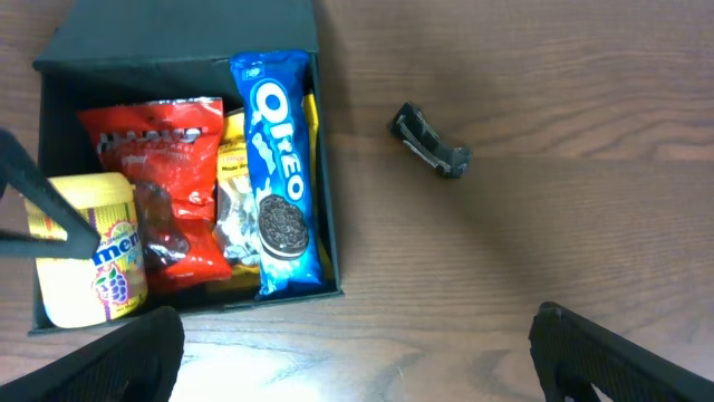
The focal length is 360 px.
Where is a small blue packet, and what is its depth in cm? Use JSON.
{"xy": [269, 73], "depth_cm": 25.6}
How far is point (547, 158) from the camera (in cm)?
36.2
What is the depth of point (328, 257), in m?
0.257
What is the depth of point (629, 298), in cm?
34.3
